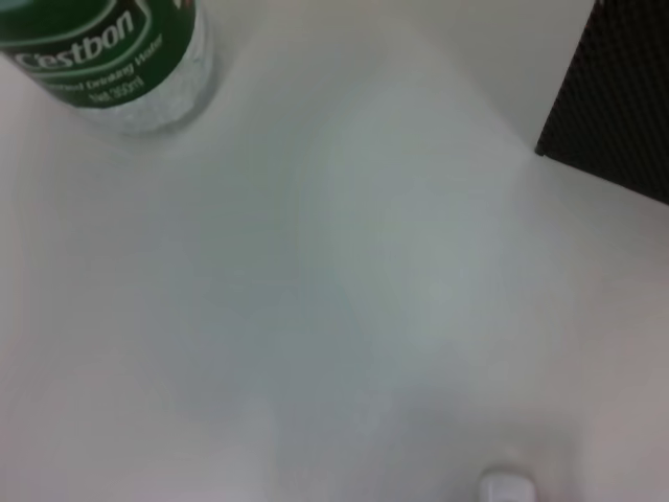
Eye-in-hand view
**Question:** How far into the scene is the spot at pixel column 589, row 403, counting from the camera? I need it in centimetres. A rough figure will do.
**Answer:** roughly 19cm

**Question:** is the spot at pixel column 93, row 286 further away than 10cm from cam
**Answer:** yes

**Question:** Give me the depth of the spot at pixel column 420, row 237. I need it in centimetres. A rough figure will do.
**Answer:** roughly 21cm

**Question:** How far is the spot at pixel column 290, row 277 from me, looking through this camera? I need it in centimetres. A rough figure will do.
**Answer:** roughly 21cm

